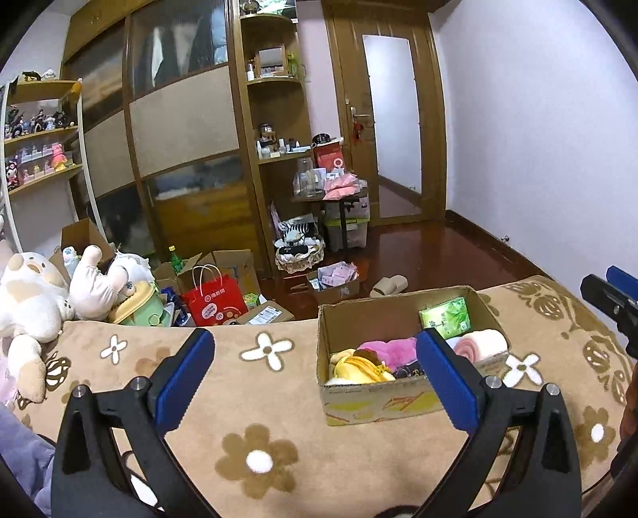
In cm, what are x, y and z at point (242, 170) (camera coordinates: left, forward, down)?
(39.2, 121.7, -47.9)

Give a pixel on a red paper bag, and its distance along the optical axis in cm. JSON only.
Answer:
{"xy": [213, 305], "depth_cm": 91.7}

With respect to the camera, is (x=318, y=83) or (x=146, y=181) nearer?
(x=146, y=181)

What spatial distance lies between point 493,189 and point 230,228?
1.777 meters

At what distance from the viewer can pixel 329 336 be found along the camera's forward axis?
37.9 cm

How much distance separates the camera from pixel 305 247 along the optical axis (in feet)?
4.289

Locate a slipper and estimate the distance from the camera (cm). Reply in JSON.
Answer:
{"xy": [389, 286], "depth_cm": 115.1}

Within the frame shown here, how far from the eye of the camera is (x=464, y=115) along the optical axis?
1.408 metres

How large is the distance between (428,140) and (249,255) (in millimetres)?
1660

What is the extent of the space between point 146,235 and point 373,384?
1669 millimetres

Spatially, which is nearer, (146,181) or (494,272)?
(146,181)

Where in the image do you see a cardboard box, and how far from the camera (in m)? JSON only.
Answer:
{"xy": [361, 409], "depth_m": 0.252}

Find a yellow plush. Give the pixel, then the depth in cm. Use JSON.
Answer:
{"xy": [359, 369], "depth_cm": 27.9}

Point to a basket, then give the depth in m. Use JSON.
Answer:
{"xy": [299, 255], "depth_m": 1.268}

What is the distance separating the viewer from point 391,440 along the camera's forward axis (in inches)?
9.59

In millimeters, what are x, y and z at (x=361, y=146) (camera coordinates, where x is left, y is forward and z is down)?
(-346, 1702, -865)

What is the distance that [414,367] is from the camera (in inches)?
11.93

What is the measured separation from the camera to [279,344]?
428 mm

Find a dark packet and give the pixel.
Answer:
[407,373]

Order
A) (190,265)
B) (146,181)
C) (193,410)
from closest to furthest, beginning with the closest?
(193,410), (190,265), (146,181)

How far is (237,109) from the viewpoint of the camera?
3.319ft

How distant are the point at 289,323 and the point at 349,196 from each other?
82.9cm

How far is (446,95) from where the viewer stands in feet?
4.956
